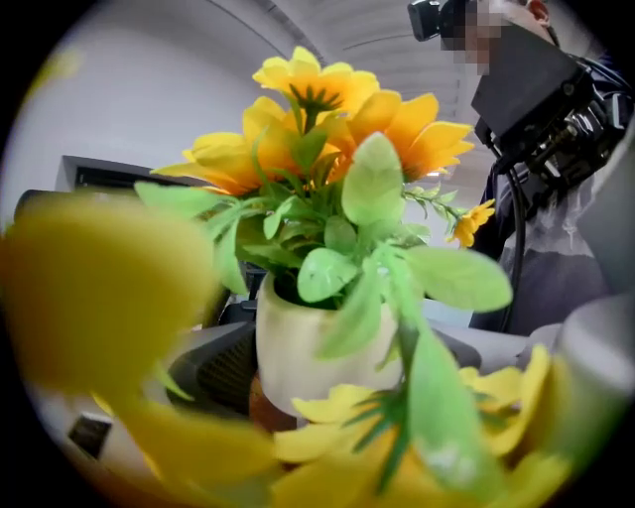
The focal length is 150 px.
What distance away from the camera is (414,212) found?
2959mm
